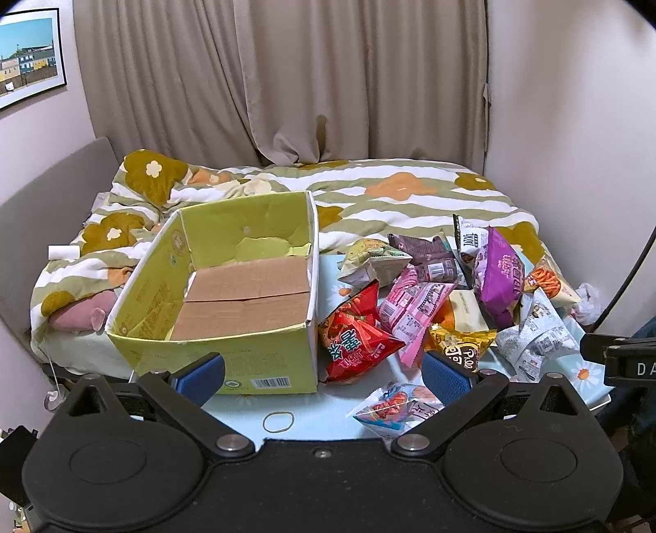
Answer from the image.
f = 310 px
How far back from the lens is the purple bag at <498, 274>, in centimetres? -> roughly 36 cm
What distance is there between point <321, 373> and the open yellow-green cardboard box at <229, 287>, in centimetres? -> roughly 24 cm
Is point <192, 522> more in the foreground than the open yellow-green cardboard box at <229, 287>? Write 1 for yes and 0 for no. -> 1
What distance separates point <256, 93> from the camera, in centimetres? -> roughly 117 cm
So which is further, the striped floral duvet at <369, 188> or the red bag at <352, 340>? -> the striped floral duvet
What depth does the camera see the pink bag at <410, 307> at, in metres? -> roughly 0.36 m
